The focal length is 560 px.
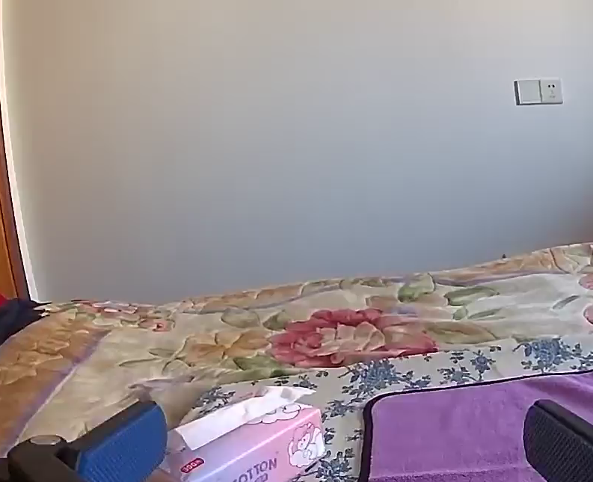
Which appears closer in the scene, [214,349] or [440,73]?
[214,349]

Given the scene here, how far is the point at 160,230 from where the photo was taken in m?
1.903

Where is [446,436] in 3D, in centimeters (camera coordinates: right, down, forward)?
(13.8, 18.1, 48.1)

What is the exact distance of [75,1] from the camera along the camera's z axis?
1.782 m

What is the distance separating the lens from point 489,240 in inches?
70.79

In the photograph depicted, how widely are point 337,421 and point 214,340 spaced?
41.3cm

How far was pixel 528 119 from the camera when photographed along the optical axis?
1.719m

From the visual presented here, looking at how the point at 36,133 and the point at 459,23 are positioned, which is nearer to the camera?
the point at 459,23

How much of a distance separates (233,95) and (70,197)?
0.699m

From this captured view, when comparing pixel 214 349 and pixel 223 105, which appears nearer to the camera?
pixel 214 349

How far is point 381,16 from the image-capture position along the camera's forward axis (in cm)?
171.2

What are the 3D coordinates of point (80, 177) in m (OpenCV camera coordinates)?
(-0.780, -0.234, 1.896)

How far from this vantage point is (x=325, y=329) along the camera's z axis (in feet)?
3.002

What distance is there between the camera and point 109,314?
1.049m

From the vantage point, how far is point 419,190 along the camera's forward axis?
1.798 meters

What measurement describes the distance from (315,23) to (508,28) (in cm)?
64.1

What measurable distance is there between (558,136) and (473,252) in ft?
1.642
